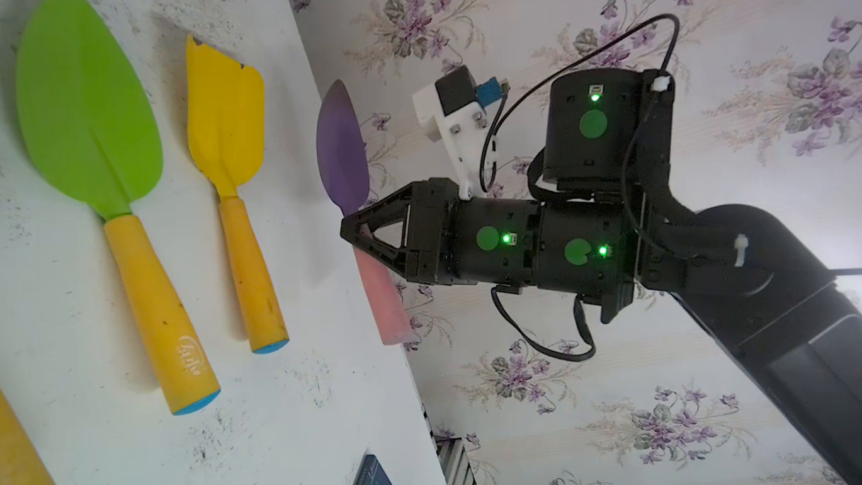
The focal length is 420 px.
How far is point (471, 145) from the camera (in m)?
0.32
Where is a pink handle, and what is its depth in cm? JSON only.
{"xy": [375, 288], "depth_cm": 34.8}
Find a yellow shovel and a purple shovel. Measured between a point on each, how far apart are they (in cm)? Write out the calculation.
Yellow shovel: at (224, 84), depth ~ 30.3 cm
Purple shovel: at (337, 144), depth ~ 37.5 cm
Gap across the image ~ 7.1 cm
Depth gap = 37.5 - 30.3 = 7.2 cm
Distance = sqrt(gap across the image**2 + depth gap**2) = sqrt(7.1**2 + 7.2**2) = 10.1 cm
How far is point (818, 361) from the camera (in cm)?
21.6
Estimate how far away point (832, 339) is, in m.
0.21
